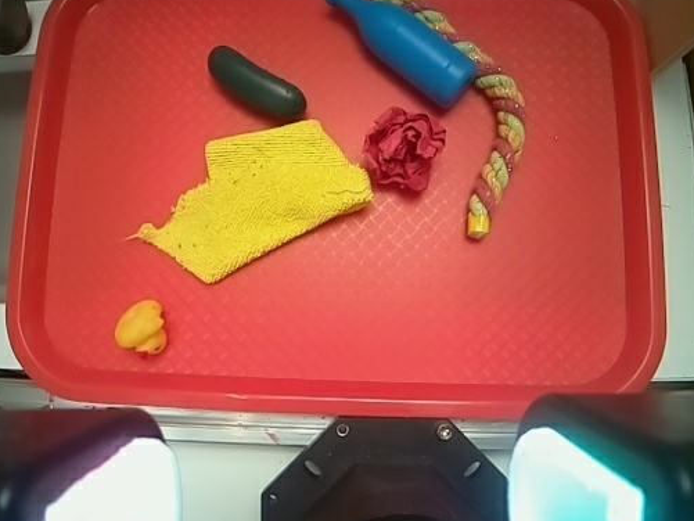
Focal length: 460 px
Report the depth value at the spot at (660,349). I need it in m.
It's 0.29 m away.

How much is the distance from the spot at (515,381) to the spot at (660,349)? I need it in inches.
It's about 4 in.

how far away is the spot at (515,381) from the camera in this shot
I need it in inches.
Looks like 12 in.

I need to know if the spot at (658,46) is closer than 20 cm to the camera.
Nope.

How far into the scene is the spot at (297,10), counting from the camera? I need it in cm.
The camera is 32 cm from the spot at (297,10).

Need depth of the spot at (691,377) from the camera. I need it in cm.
I'd say 31 cm.

